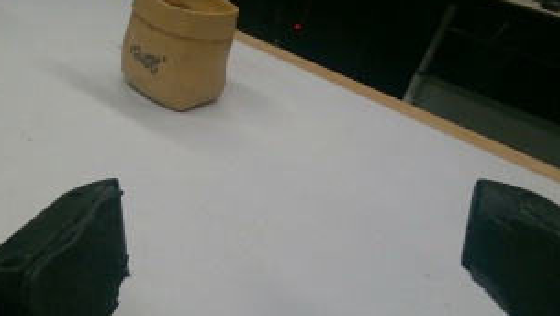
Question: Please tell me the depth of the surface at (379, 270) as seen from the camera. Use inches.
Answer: 8.5 in

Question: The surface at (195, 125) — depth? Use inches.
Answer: 11.7 in

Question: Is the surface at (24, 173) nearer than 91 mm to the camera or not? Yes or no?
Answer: no

